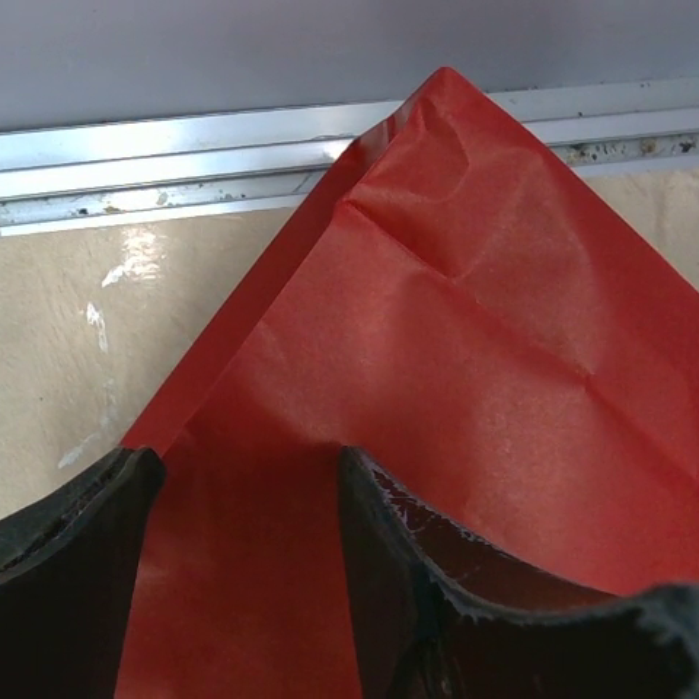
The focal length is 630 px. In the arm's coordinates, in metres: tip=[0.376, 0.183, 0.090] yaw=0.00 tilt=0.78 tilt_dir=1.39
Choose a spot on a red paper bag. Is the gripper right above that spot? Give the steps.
Red paper bag: pixel (457, 328)
Spot straight below the gripper: (236, 447)
Offset right in the picture: about 0.060 m
Offset up in the picture: about 0.029 m
Picture right, in the arm's axes = (cos(yaw), sin(yaw)) = (cos(0.00), sin(0.00)) = (1.000, 0.000)
Picture up, in the arm's axes = (-sin(yaw), cos(yaw)) = (0.000, 1.000)
Move = offset right * picture right + offset up * picture up = 0.060 * (1.000, 0.000) + 0.029 * (0.000, 1.000) = (0.060, 0.029) m
New position = tip + move = (0.376, 0.183) + (0.060, 0.029) = (0.436, 0.212) m
Distance to move = sqrt(0.060^2 + 0.029^2) = 0.067 m
Lined up (within 0.02 m)? 0.067 >= 0.02, so no
